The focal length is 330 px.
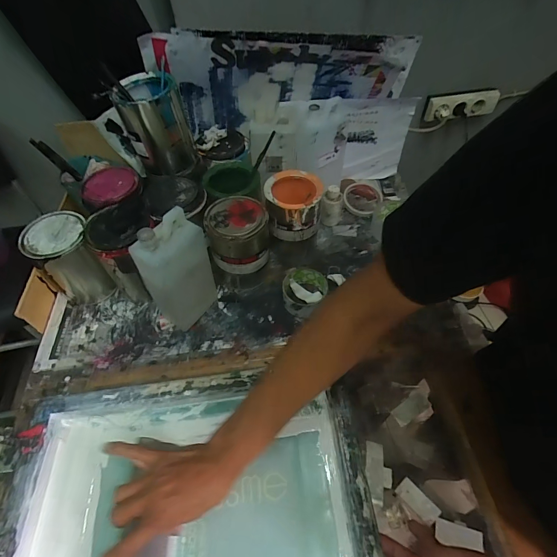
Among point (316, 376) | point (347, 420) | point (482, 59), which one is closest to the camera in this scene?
point (316, 376)

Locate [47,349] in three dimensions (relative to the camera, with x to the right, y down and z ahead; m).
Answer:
(-0.413, 0.128, 0.589)

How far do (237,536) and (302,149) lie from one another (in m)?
0.652

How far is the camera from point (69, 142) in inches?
29.32

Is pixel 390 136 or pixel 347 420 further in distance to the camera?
pixel 390 136

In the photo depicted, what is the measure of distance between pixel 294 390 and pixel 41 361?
0.480 meters

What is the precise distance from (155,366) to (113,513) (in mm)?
233

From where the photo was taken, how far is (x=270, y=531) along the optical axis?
1.402 ft

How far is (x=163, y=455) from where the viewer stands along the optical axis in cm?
39.0

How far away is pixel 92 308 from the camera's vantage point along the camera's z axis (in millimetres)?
644

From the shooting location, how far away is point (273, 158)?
682 millimetres

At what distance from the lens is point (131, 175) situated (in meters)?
0.630

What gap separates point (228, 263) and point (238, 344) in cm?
14.5

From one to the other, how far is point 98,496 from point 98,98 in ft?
2.504

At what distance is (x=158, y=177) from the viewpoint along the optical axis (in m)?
0.633

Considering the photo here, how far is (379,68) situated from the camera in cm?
61.3

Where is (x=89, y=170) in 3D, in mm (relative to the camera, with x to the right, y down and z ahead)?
(-427, -243, 744)

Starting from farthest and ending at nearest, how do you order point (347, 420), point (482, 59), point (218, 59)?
1. point (482, 59)
2. point (218, 59)
3. point (347, 420)

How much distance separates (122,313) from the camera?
63.2cm

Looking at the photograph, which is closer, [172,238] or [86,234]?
[172,238]

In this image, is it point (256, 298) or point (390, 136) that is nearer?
point (256, 298)

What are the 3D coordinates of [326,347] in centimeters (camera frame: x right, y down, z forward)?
(5.2, 7.6, 36.3)

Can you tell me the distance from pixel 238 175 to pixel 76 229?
0.308 meters
